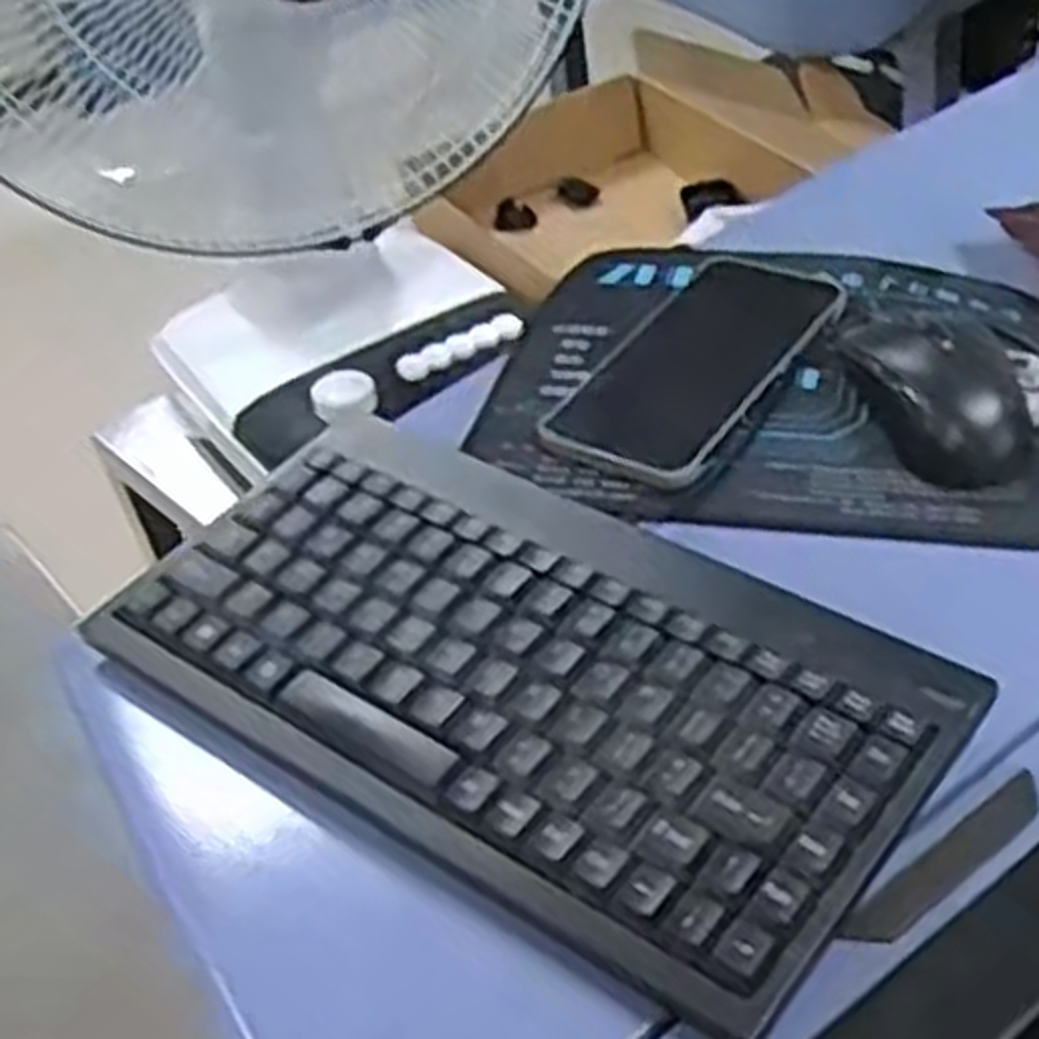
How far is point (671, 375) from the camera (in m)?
0.629
